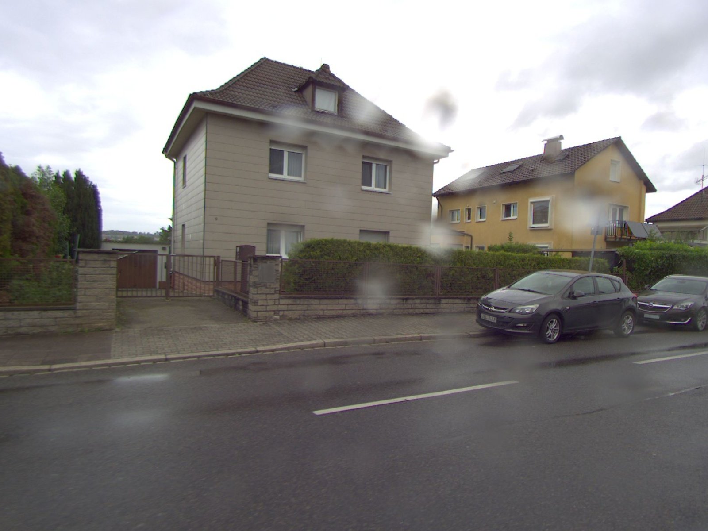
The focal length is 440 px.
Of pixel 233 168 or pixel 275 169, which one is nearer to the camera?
pixel 233 168

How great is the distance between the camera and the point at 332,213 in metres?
17.1

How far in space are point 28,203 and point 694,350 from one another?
14039mm

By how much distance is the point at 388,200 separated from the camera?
60.0ft

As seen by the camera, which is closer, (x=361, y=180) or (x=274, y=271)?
(x=274, y=271)

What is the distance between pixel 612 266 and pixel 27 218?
18.9m

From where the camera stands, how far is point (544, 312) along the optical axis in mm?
8993

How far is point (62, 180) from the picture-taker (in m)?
22.6

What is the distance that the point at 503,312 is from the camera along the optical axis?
30.3ft

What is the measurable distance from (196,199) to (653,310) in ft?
48.8

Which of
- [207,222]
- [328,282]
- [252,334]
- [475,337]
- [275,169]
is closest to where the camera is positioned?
[252,334]

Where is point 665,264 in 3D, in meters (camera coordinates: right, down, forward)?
(12.94, -0.03, 17.71)

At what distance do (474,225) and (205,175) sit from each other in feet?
72.8

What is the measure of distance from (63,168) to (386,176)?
661 inches

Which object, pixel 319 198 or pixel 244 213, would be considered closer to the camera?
pixel 244 213

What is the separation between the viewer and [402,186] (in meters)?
18.6

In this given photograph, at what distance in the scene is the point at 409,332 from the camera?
916 centimetres

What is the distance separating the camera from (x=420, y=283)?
12.7 m

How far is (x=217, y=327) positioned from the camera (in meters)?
8.88

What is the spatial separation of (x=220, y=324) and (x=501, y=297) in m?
6.00

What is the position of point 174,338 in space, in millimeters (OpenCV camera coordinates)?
(-3169, 1244, 7777)

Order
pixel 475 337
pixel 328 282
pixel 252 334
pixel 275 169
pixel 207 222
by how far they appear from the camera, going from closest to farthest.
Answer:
pixel 252 334 < pixel 475 337 < pixel 328 282 < pixel 207 222 < pixel 275 169

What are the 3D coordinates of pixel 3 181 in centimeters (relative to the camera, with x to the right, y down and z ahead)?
(-615, -142, 786)
